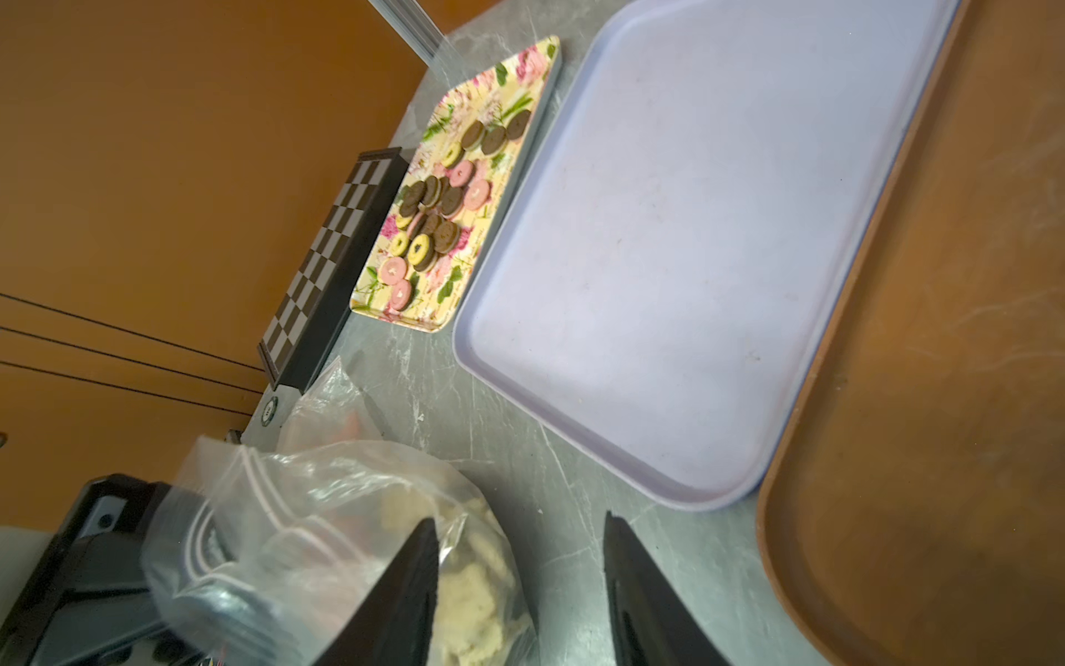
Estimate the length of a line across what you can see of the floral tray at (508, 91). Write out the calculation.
True size: about 29.8 cm
Edges: (396, 323), (517, 53)
Apparent size = sqrt((517 - 396)^2 + (323 - 53)^2) = 296 px
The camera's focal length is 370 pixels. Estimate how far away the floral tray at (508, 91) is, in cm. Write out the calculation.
Depth = focal length * true size / apparent size = 370 * 29.8 / 296 = 37.2 cm
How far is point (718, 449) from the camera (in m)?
0.161
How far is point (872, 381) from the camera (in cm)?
13.7
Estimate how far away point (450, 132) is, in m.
0.470
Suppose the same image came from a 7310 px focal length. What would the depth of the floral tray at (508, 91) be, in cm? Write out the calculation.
Depth = focal length * true size / apparent size = 7310 * 29.8 / 296 = 735.9 cm
